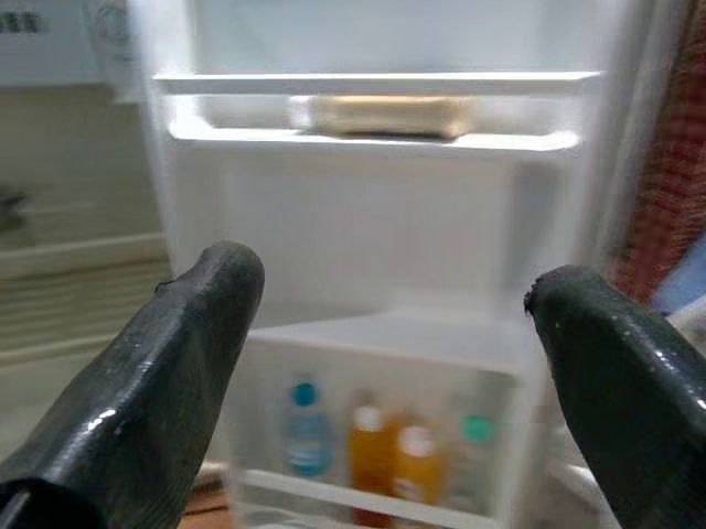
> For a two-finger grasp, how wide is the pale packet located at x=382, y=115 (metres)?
roughly 0.03 metres
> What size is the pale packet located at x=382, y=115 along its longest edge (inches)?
roughly 6 inches
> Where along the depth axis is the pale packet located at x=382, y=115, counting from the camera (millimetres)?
roughly 342 millimetres
